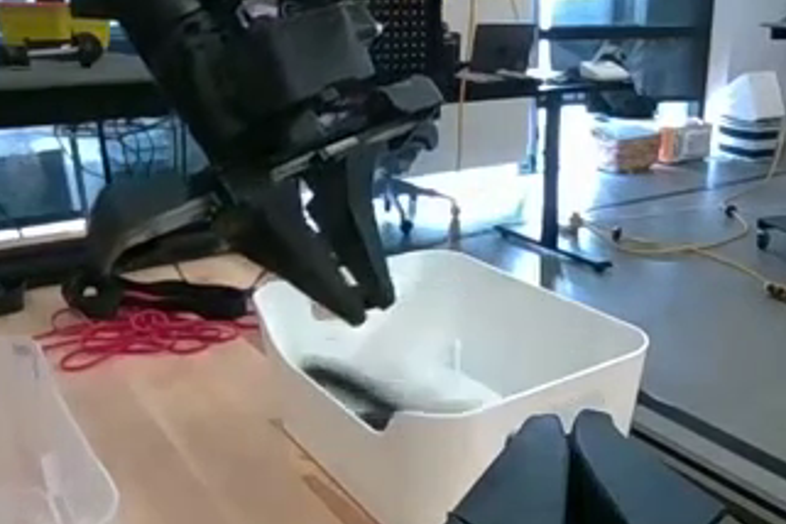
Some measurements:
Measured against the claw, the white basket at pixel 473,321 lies left.
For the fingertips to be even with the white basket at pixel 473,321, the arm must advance 38.0 cm.
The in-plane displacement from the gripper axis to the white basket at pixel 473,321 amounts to 2.7 cm left and 12.6 cm down.
